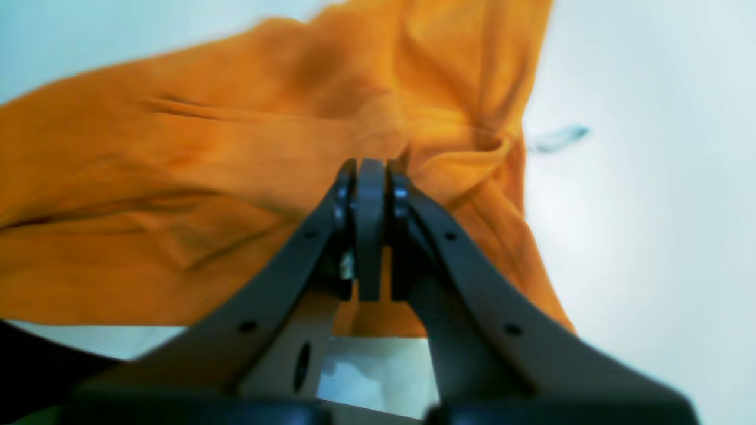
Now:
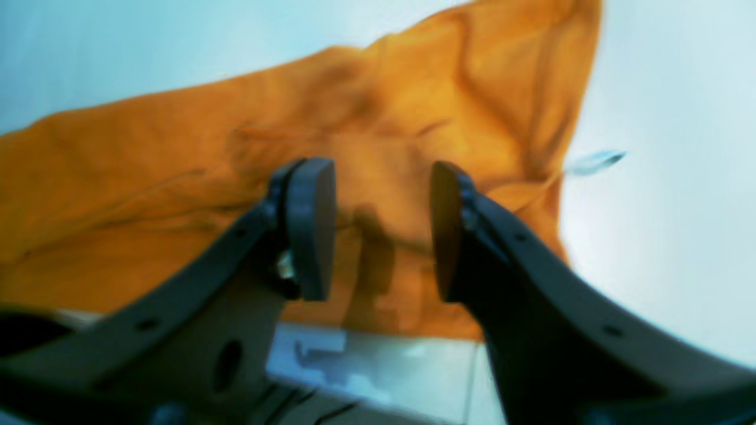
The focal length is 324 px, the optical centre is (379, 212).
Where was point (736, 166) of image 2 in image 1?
[712, 134]
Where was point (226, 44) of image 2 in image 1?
[145, 24]
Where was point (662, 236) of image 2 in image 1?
[633, 216]
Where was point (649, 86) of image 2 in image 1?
[615, 48]
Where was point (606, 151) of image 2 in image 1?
[570, 126]
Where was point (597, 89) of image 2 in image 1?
[558, 54]
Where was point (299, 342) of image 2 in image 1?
hidden
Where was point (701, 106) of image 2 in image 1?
[673, 68]
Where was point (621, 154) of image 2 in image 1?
[587, 129]
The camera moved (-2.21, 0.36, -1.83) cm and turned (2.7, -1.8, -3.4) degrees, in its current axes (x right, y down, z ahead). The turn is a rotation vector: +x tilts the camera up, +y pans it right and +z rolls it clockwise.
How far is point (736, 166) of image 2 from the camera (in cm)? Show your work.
In image 1: (712, 134)
Lens distortion: too large to triangulate
Estimated depth ~ 15.1 cm
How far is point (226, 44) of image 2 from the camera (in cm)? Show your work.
In image 1: (145, 24)
Lens distortion: small
Corrected for the turn = (145, 24) rotated by (-2.7, 1.8, 3.4) degrees = (176, 35)
Disparity in x = 176 - 226 = -50 px
Pixels from centre = 176 - 379 = -203 px
Depth = (focal length * move right - pixels from centre * move ahead) / disparity = (324 * (-2.21) - (-203) * (-1.83)) / (-50) = (-716.04 - 371.49) / (-50) = -1087.53 / (-50) = 21.8 cm
